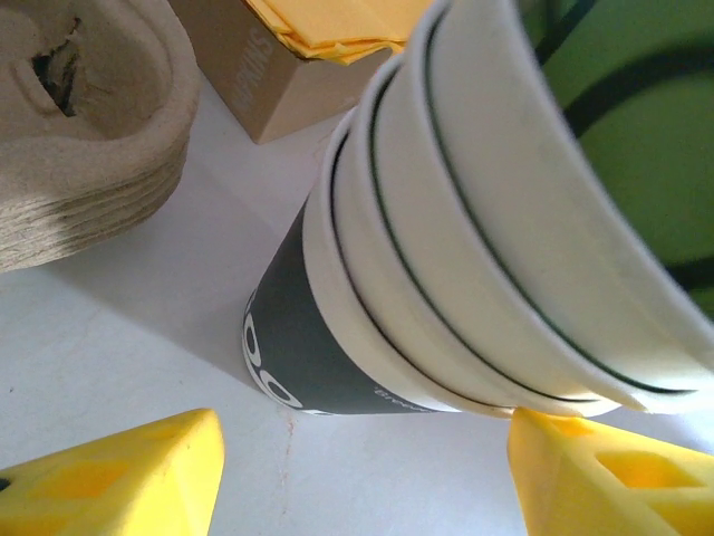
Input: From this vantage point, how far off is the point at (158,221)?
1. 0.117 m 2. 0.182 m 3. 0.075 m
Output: 2
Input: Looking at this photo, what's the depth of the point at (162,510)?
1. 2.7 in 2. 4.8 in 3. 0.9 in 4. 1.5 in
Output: 1
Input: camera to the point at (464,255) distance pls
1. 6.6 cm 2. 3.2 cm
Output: 1
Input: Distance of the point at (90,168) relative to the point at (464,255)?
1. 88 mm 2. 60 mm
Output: 1
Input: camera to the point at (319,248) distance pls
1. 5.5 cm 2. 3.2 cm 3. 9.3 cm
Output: 3
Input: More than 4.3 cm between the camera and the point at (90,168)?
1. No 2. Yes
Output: 2
